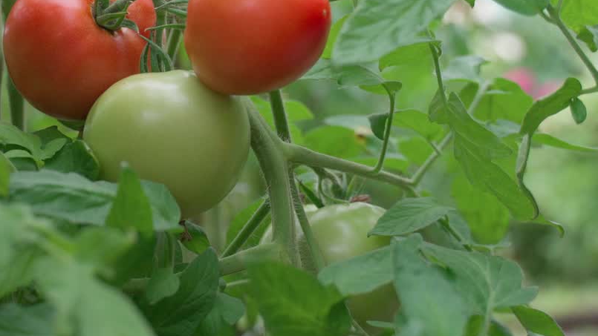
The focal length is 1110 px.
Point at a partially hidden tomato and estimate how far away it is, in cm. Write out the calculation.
Position in the image: (171, 135)
Opposite edges: (92, 107), (244, 162)
Span in the image = sqrt((244 - 92)^2 + (162 - 107)^2) = 162 px
Actual span: about 6.6 cm
Depth = focal length * actual span / span in the image = 1110 * 6.6 / 162 = 45.2 cm
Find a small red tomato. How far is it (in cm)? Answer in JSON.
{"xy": [72, 43], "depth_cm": 48.2}
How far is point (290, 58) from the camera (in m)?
0.442
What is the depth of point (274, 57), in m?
0.439
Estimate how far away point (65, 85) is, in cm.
48.6
